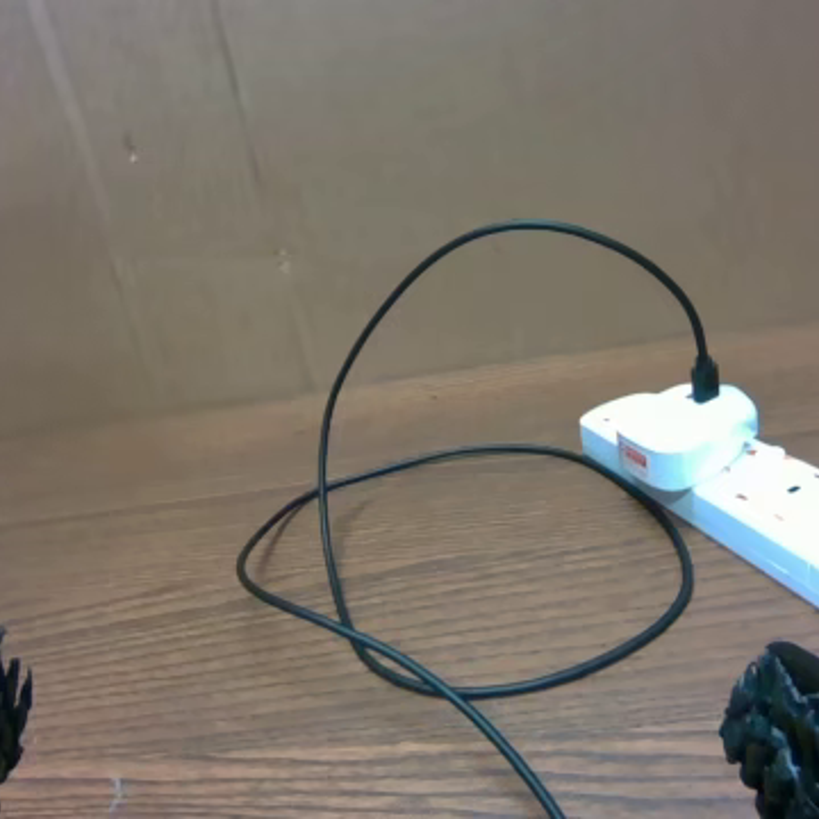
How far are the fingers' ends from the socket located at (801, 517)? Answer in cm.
~31.4 cm
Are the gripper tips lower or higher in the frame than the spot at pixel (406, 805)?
higher
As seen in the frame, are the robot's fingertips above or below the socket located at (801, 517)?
below
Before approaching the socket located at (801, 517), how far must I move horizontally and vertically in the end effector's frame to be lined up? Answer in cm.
18.9 cm right, 11.9 cm down
